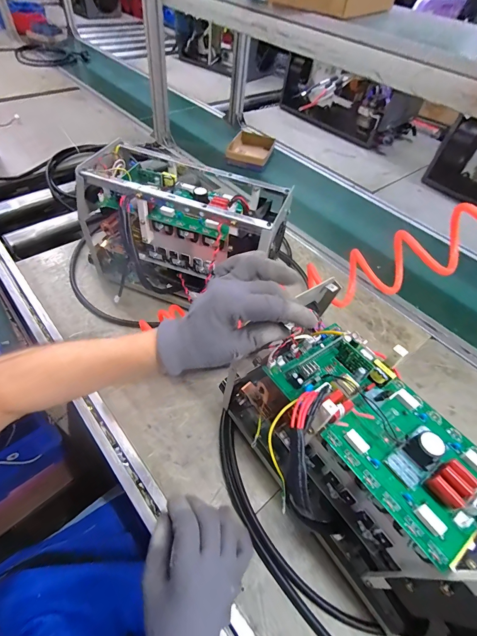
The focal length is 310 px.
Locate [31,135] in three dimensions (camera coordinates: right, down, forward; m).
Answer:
(-0.718, -0.627, 1.067)

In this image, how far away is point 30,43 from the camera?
168.9 cm

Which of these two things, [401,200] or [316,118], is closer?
[401,200]

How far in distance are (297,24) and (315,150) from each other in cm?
64.8

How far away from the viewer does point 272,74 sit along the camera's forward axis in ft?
5.808

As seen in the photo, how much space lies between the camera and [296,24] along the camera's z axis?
625mm

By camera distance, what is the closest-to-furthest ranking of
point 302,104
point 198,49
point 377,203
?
1. point 377,203
2. point 302,104
3. point 198,49

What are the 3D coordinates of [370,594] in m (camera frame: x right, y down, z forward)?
(0.163, 0.344, 0.375)

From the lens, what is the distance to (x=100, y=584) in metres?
0.389

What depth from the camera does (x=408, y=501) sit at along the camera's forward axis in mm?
277

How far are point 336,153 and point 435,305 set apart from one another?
2.562ft

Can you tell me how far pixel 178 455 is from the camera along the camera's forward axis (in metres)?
0.456

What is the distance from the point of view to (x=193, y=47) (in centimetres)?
175.1

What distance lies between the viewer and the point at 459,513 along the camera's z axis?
0.271 m

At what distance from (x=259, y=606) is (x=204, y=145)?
126.2 cm

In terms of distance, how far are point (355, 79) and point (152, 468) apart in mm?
1453

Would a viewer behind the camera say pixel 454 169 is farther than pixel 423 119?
No

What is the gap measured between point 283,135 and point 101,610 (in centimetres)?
150.0

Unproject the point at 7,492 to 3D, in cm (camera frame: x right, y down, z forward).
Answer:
(-52.0, 39.3, 64.8)

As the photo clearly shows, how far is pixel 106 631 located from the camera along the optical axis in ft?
1.140

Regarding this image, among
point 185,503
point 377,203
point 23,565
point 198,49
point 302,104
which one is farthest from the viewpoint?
point 198,49

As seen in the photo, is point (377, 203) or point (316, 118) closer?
point (377, 203)

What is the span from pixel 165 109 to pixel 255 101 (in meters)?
0.647
